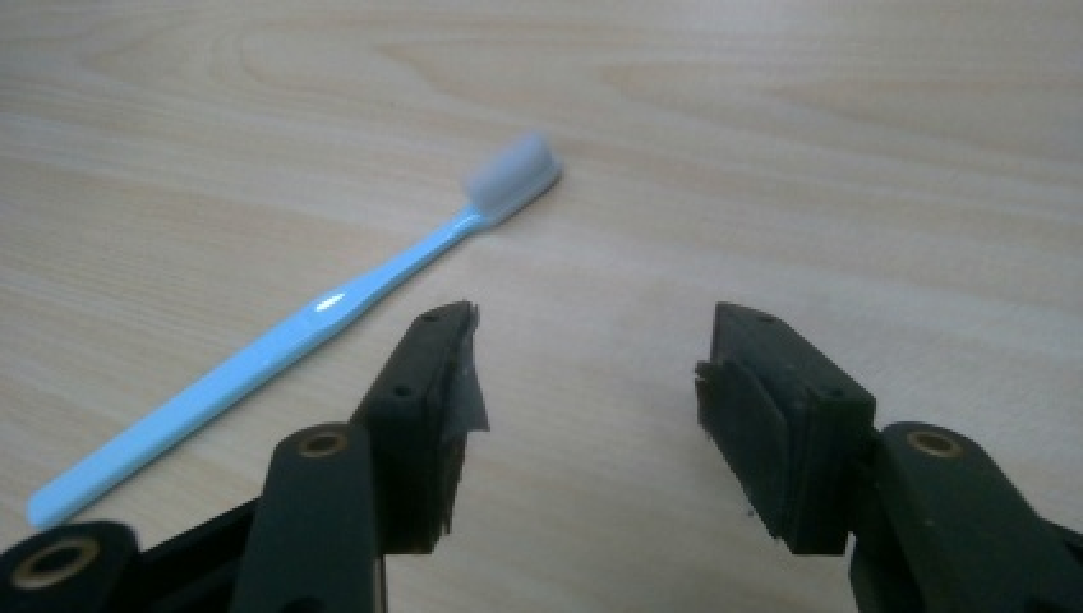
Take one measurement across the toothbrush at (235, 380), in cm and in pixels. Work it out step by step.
Actual size: about 18.5 cm
Edge pixels: (36, 526), (550, 152)
Size in the image = sqrt((550 - 36)^2 + (526 - 152)^2) = 636 px
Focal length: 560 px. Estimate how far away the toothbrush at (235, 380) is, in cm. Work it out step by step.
Distance = focal length * actual size / size in the image = 560 * 18.5 / 636 = 16.3 cm
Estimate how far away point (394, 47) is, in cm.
20.5
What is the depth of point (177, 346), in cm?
17.9
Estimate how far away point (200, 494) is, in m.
0.158
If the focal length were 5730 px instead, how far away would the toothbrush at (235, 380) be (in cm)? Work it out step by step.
Distance = focal length * actual size / size in the image = 5730 * 18.5 / 636 = 166.7 cm
